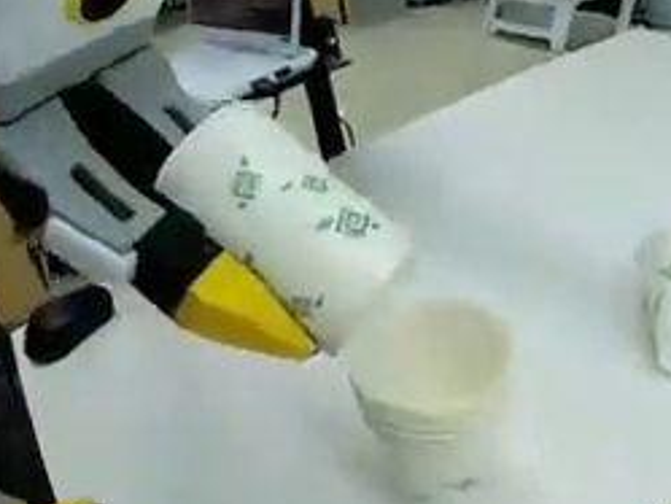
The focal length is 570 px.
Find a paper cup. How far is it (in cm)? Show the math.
Position in the image: (260, 195)
Edges: (194, 130), (375, 299)
Size in the image = √((375 - 194)² + (299 - 130)²) = 248 px
Actual size ≈ 8.7 cm
Distance = focal length · actual size / size in the image = 570 · 8.7 / 248 = 20.0 cm
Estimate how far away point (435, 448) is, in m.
0.234
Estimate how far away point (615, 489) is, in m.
0.270
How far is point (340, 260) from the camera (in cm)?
18.8
